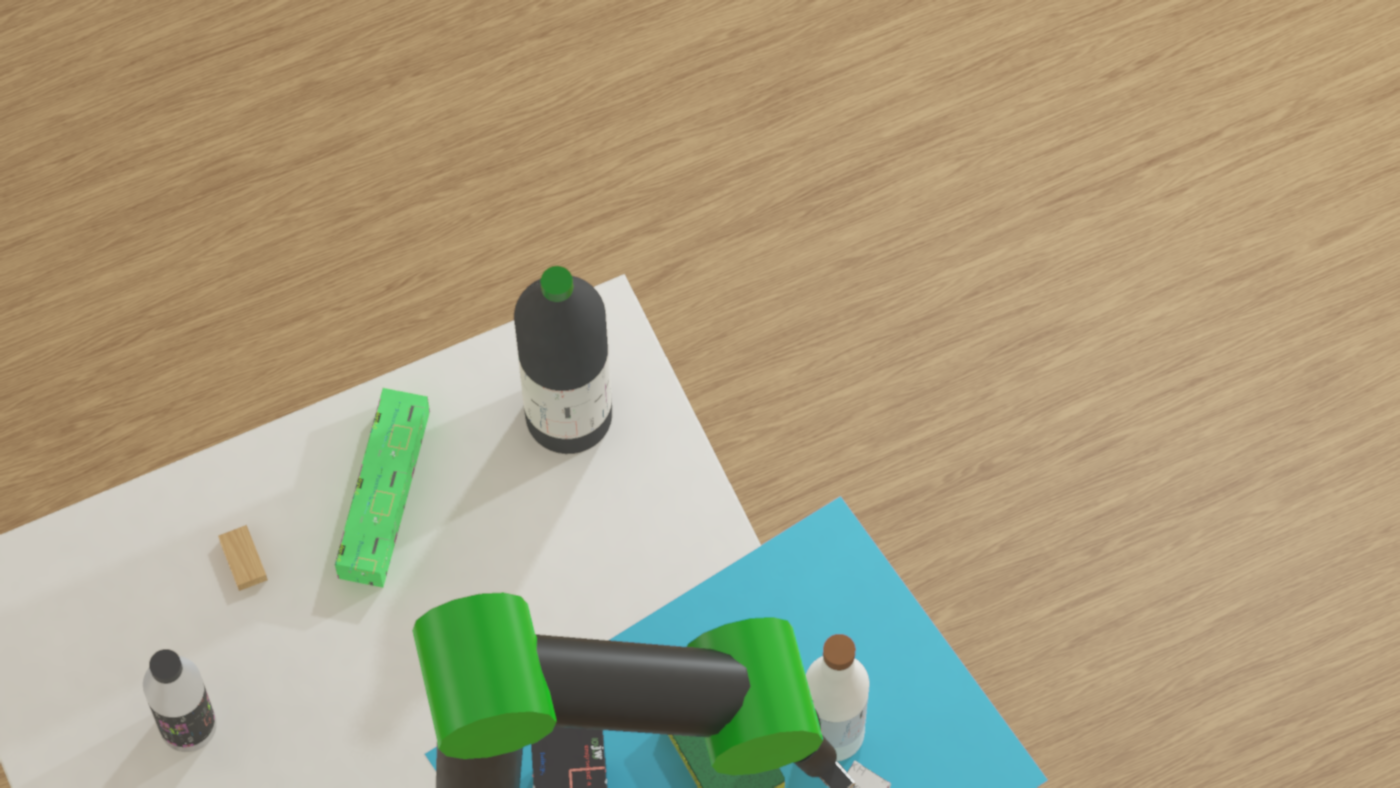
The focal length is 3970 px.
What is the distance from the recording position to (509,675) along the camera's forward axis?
2.997 m

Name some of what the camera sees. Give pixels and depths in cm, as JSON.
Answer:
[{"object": "block", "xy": [242, 557], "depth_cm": 389.7}, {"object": "box", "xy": [382, 487], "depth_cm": 390.0}]

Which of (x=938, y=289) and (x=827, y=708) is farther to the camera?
(x=938, y=289)

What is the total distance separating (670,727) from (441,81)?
1899 mm

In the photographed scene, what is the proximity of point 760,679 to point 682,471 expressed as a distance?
0.814 m

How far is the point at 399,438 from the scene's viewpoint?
3921 millimetres

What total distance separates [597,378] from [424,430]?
229 millimetres

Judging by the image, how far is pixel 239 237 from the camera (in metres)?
4.796

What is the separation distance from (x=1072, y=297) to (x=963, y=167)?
216 millimetres

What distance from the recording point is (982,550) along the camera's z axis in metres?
4.625

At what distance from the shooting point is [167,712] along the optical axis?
3727mm

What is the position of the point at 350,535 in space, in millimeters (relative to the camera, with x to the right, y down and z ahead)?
(-342, 138, 3880)

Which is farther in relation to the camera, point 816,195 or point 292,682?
point 816,195

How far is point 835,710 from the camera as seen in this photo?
3.694 meters

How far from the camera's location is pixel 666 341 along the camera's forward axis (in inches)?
186.48

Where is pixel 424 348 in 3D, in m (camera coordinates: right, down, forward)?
(-0.329, -0.054, 4.735)

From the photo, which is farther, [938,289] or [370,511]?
[938,289]

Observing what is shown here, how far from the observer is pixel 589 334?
3.741 meters
